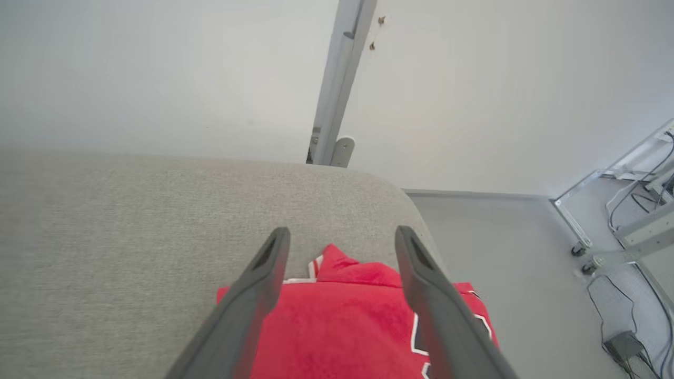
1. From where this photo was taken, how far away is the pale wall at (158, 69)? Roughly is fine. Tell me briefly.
Along the camera's viewing axis, the pale wall at (158, 69) is 34 cm out.
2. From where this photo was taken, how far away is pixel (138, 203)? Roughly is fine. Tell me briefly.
Along the camera's viewing axis, pixel (138, 203) is 27 cm out.
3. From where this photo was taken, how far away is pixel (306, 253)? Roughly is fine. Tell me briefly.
Along the camera's viewing axis, pixel (306, 253) is 28 cm out.
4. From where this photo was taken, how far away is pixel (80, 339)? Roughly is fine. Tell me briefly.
Along the camera's viewing axis, pixel (80, 339) is 18 cm out.
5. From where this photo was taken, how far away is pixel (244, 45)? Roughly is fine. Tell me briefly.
Along the camera's viewing axis, pixel (244, 45) is 35 cm out.
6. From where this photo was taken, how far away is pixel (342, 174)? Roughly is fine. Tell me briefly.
Along the camera's viewing axis, pixel (342, 174) is 39 cm out.
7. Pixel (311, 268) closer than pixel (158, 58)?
yes
